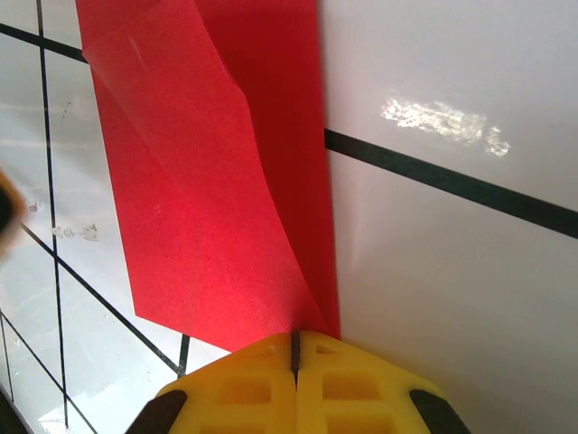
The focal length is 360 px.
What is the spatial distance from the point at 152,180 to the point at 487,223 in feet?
0.319

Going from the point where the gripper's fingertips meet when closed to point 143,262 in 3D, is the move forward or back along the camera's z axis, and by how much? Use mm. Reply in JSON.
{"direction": "forward", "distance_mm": 39}

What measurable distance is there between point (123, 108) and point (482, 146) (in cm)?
10.6

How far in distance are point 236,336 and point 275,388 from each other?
4.7cm

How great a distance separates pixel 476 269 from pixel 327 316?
0.036 metres

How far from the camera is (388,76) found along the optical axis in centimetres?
6.7

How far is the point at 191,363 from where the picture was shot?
0.422 ft

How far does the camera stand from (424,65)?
63 millimetres

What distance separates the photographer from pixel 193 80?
0.093 metres

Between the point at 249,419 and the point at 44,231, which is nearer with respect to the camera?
the point at 249,419

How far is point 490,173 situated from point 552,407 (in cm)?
4.3

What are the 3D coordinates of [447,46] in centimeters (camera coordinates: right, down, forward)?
(2.7, -3.0, 6.0)

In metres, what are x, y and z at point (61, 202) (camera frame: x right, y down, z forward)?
(-0.104, -0.009, 0.162)

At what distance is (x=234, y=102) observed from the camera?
87 mm

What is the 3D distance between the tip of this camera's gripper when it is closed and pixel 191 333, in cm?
4.7

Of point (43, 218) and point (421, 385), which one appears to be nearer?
point (421, 385)

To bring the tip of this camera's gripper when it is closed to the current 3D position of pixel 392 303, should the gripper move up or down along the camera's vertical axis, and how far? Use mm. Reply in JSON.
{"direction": "up", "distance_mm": 17}

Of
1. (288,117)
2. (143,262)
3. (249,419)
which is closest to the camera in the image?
(249,419)

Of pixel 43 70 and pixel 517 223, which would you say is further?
pixel 43 70

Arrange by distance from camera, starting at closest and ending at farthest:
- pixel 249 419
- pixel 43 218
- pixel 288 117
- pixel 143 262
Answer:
pixel 249 419 → pixel 288 117 → pixel 143 262 → pixel 43 218

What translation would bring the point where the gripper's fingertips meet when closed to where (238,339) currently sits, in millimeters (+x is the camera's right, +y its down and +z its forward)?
(-17, 2, 16)

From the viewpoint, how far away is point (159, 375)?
0.144m

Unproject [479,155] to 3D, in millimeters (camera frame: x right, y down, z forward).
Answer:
(33, -11, 61)

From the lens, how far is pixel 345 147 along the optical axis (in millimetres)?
75

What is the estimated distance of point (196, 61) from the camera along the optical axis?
91 millimetres

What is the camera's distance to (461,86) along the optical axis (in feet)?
0.198

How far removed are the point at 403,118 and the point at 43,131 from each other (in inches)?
6.29
